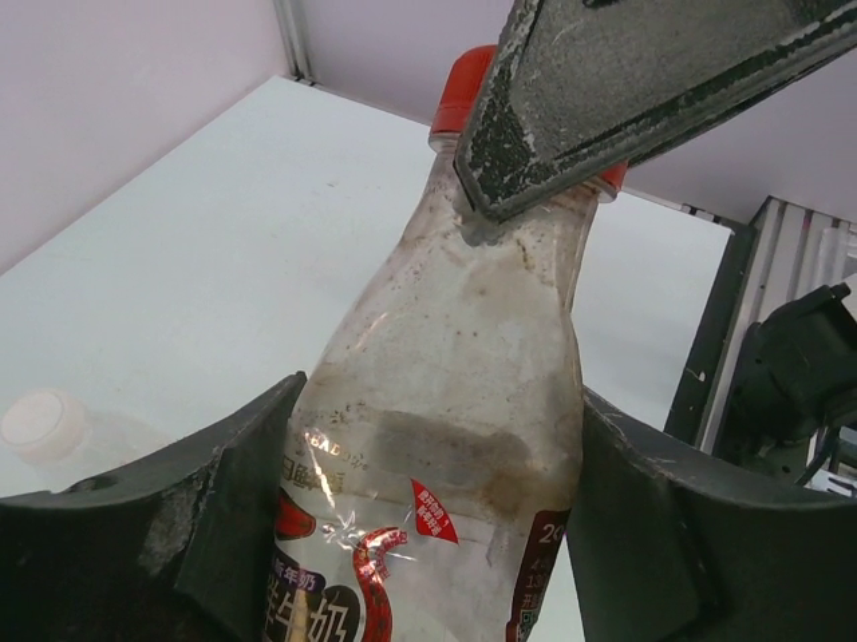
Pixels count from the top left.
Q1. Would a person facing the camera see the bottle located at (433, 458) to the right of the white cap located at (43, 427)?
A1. No.

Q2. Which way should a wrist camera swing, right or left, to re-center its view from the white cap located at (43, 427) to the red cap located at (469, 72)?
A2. Right.

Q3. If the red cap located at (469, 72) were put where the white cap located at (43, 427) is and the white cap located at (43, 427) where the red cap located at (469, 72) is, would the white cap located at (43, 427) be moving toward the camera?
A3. Yes.

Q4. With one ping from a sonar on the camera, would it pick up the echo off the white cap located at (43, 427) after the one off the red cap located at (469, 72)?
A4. Yes.

